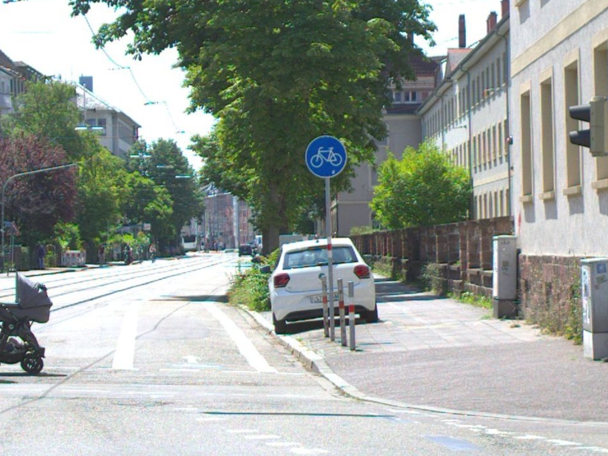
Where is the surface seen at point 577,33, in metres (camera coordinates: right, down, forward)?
(3.61, -2.56, 29.33)

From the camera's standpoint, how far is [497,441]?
1698 centimetres

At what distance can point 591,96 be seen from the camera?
2862 centimetres

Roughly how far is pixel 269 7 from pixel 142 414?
112 ft

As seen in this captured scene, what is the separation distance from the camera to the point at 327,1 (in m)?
53.1

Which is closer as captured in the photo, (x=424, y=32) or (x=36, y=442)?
(x=36, y=442)

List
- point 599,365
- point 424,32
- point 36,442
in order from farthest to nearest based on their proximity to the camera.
1. point 424,32
2. point 599,365
3. point 36,442

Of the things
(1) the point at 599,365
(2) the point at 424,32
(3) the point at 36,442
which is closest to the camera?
(3) the point at 36,442

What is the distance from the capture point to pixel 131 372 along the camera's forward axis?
83.6 ft

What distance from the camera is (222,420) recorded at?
18.9 metres

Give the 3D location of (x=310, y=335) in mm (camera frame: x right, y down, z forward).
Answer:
(92, 1639, 33643)

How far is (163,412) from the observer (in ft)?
64.8

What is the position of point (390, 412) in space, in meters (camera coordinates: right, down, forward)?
(0.79, 1.67, 20.16)

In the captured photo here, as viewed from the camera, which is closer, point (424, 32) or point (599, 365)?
point (599, 365)

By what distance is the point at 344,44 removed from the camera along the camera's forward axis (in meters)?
50.6

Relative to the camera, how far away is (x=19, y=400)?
68.6 ft

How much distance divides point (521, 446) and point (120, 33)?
164ft

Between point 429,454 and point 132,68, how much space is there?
39.7 meters

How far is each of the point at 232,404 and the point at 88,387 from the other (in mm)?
2719

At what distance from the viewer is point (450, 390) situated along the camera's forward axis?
74.0 feet

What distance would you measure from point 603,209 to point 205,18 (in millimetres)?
32500

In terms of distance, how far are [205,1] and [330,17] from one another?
874cm
